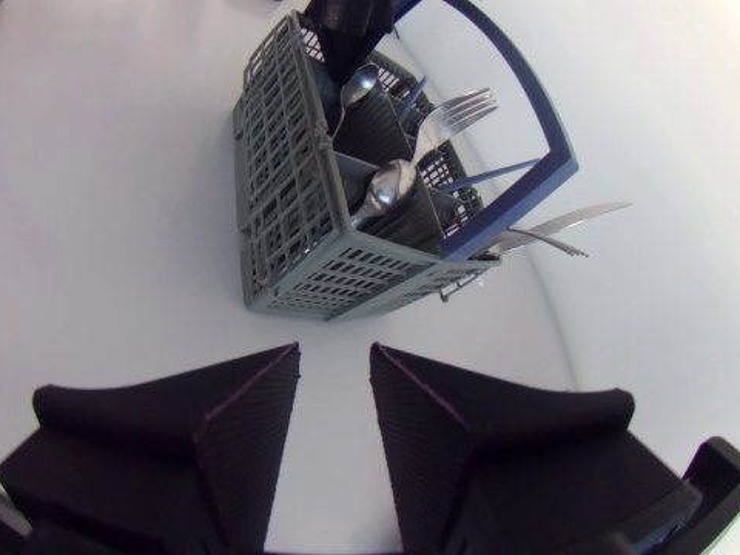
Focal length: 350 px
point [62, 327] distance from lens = 5.5 inches.
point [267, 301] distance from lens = 8.5 inches.
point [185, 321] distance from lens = 7.8 inches.
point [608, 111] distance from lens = 20.5 inches.
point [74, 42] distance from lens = 7.3 inches.
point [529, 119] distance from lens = 25.2 inches.
